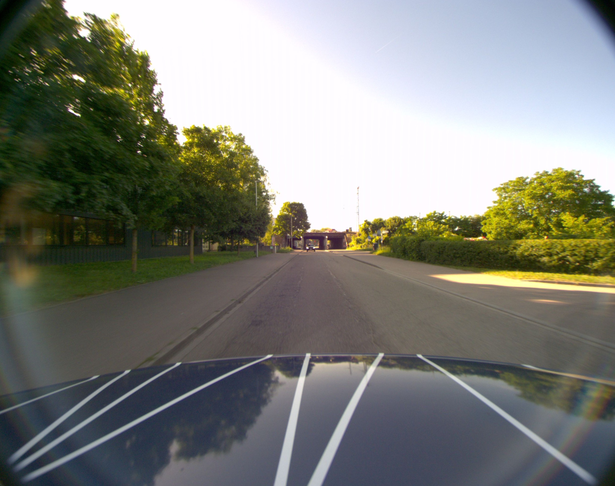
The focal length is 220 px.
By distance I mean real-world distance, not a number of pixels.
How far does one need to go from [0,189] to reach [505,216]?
51804 mm

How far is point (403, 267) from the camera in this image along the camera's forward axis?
1540 cm

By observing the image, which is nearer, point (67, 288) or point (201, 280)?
point (67, 288)

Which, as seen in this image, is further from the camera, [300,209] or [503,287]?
[300,209]

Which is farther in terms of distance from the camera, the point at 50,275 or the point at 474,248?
the point at 474,248

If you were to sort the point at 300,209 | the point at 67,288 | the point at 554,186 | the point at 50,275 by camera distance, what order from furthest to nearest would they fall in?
1. the point at 300,209
2. the point at 554,186
3. the point at 50,275
4. the point at 67,288

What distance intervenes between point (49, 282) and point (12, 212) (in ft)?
16.7

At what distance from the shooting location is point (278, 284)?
9.34 m

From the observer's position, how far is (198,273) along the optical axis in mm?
11587

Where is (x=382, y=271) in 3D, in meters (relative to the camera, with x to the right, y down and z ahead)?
(4.65, 1.67, 13.63)

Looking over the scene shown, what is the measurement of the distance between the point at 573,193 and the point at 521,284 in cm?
4197

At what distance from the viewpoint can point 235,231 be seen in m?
22.2

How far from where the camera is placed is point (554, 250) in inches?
403

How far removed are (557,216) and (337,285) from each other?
4498cm

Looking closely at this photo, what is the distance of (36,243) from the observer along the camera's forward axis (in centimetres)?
1000

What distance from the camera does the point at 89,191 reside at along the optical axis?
15.2 ft

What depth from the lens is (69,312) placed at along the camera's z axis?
501cm

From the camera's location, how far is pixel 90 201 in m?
4.72

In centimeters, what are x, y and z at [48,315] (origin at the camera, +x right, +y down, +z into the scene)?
(-587, 156, 486)

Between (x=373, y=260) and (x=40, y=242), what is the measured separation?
22.5 metres

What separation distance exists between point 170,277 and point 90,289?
2904 mm

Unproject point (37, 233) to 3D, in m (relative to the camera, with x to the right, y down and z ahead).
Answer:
(-12.73, -0.54, 10.12)

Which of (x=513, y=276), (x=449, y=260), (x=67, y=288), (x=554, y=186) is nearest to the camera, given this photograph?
(x=67, y=288)
